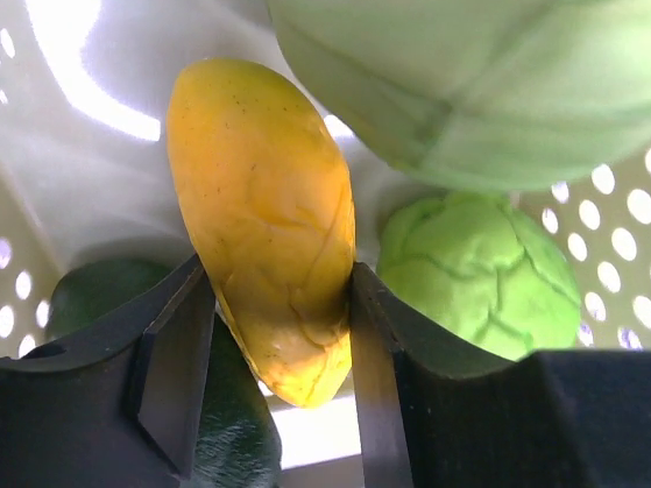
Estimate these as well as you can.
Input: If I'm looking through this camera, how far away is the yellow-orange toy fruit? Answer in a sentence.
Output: Judging by eye, the yellow-orange toy fruit is 11.1 centimetres from the camera.
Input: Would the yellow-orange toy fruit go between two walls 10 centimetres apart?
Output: Yes
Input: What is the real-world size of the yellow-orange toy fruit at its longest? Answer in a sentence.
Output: The longest measurement of the yellow-orange toy fruit is around 10.5 centimetres.
